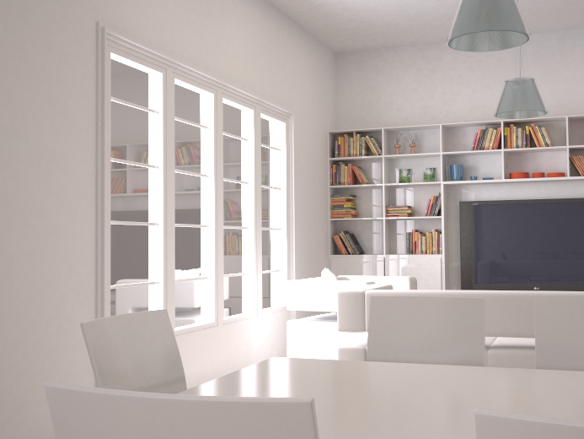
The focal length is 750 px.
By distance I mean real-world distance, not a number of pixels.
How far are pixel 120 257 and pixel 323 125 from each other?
169 inches

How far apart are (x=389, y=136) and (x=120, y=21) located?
4.64 m

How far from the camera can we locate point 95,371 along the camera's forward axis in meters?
2.16

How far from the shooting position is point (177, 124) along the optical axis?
5609 millimetres

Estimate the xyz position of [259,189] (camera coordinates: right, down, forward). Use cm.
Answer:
(-30, -28, 690)

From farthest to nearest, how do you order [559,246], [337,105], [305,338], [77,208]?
[337,105] > [559,246] > [305,338] > [77,208]

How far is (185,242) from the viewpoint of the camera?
18.7 ft

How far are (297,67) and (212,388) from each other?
6.06 m

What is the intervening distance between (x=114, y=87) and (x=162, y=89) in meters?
0.54

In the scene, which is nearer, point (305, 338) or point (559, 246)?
point (305, 338)

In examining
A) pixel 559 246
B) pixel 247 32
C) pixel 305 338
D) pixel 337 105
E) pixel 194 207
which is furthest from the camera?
pixel 337 105

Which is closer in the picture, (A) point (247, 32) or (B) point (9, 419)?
(B) point (9, 419)

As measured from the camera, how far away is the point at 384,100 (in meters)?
8.99

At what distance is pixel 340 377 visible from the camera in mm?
2386

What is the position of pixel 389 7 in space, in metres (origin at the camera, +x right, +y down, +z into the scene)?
(0.98, -2.12, 7.43)

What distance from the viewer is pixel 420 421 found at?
5.86 feet

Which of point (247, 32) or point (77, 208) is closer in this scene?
point (77, 208)

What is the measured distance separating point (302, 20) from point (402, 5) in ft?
3.61

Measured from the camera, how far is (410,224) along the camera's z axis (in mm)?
8748

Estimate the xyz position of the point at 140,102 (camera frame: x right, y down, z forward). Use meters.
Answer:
(-1.04, -0.80, 5.14)

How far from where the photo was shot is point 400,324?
3.08 metres

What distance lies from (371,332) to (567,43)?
6.33m

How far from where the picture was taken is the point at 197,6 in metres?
5.84
